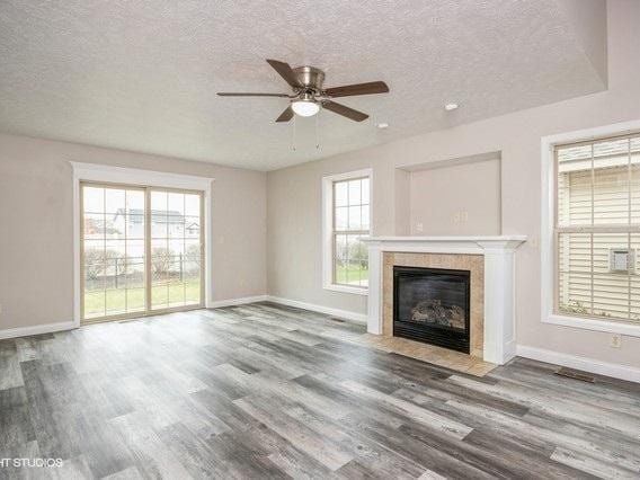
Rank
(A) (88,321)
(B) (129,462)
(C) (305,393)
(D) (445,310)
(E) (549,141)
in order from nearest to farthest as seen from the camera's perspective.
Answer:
(B) (129,462) < (C) (305,393) < (E) (549,141) < (D) (445,310) < (A) (88,321)

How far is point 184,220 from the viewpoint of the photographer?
633 centimetres

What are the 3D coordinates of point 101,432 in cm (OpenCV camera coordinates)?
(-148, 130, 239)

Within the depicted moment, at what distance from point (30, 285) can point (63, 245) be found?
66 cm

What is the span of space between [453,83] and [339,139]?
1973mm

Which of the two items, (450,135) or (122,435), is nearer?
(122,435)

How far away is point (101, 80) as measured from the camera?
3.11 meters

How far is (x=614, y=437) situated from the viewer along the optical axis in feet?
7.50

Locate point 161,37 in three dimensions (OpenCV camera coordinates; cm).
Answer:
(-110, -140, 245)

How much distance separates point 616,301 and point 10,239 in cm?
714

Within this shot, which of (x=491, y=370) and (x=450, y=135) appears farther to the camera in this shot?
(x=450, y=135)

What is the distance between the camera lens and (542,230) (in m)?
3.67

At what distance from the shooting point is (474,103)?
3.59m

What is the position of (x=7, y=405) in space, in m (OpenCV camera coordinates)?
(-2.47, 1.31, 2.80)

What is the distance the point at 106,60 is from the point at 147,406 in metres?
2.72

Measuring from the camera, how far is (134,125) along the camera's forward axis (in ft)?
14.2

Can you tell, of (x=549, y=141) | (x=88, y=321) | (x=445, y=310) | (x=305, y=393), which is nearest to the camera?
(x=305, y=393)

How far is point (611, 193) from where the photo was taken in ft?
11.2

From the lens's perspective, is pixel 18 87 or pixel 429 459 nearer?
pixel 429 459

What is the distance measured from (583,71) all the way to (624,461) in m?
2.88

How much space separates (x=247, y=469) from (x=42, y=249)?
4678 mm

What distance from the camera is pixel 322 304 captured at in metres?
6.15

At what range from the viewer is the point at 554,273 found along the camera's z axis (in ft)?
12.1
